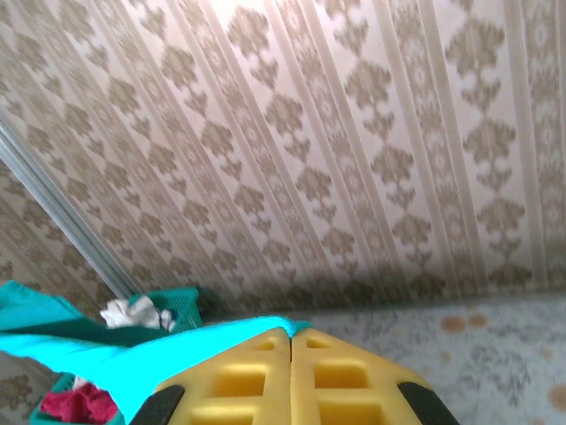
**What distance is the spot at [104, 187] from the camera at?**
0.792 m.

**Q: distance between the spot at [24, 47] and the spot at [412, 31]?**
0.685 m.

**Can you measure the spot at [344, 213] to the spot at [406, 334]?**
0.249 m.

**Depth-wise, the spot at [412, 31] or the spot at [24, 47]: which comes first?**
The spot at [412, 31].

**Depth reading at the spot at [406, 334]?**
0.634 m.

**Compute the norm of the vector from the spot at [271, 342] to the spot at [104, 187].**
0.827 m.

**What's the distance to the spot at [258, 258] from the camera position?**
0.776 m.

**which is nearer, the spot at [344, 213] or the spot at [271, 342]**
The spot at [271, 342].

